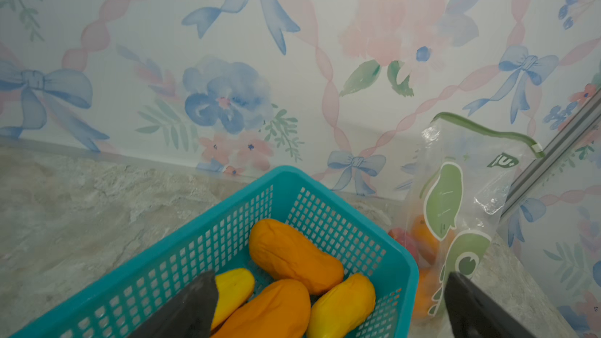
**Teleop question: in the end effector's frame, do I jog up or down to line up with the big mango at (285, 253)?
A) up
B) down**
B

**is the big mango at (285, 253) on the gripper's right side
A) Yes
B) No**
B

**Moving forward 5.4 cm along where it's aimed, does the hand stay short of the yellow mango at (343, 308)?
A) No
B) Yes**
B

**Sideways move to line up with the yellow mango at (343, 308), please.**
1.5 cm to the right

